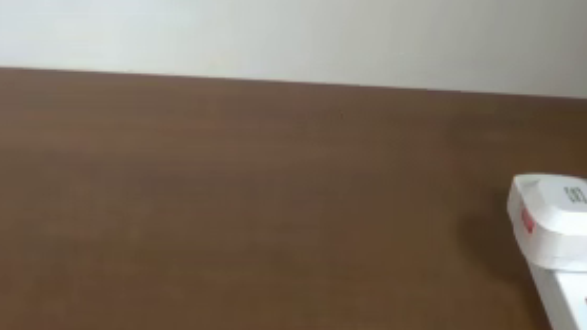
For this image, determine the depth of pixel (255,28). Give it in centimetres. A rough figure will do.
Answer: 61 centimeters.
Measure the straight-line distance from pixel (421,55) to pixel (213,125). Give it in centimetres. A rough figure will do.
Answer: 20 centimeters.
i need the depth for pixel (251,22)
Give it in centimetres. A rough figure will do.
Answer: 60 centimeters.
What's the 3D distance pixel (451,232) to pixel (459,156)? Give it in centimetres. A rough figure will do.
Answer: 10 centimeters.
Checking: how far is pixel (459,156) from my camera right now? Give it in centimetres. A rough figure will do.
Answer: 52 centimeters.
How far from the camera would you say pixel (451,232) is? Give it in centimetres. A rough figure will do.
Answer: 43 centimeters.
